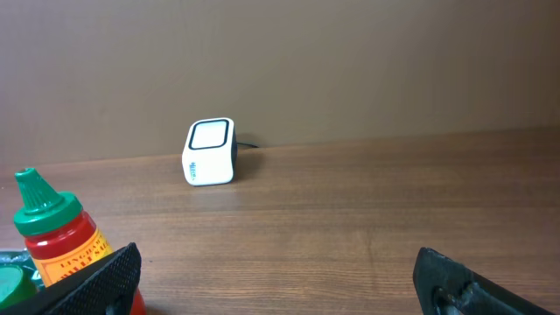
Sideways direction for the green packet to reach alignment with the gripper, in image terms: right.
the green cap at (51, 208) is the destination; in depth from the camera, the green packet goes closer
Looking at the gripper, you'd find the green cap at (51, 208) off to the left in this shot.
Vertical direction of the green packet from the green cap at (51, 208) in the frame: down
